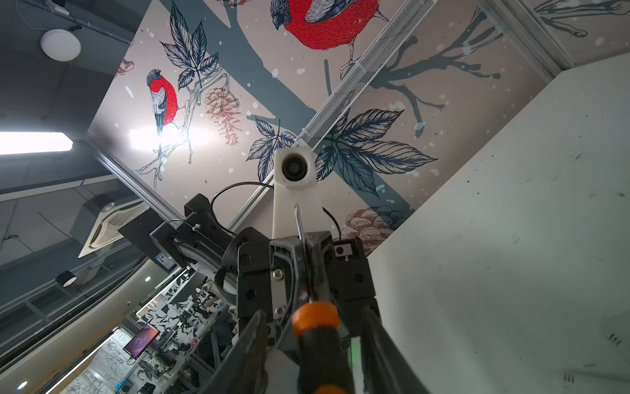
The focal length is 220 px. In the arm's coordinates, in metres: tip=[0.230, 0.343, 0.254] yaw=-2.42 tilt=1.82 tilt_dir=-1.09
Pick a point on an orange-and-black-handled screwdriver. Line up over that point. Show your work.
Orange-and-black-handled screwdriver: pixel (318, 341)
Going straight down, the gripper lands at: (311, 319)
Gap right in the picture: about 0.005 m
Gap up in the picture: about -0.017 m
Picture right, in the arm's axes = (cos(yaw), sin(yaw)) = (cos(-2.42), sin(-2.42)) = (-0.751, -0.661)
Picture up, in the arm's axes = (-sin(yaw), cos(yaw)) = (0.661, -0.751)
Move = gap right * picture right + gap up * picture up = 0.005 * (-0.751, -0.661) + (-0.017) * (0.661, -0.751) = (-0.015, 0.009) m
Goal = tip + move = (0.230, 0.343) + (-0.015, 0.009) = (0.215, 0.352) m
Length of the move = sqrt((-0.015)^2 + 0.009^2) = 0.017 m
Lined up before the move (within 0.02 m)? 0.017 < 0.02, so yes
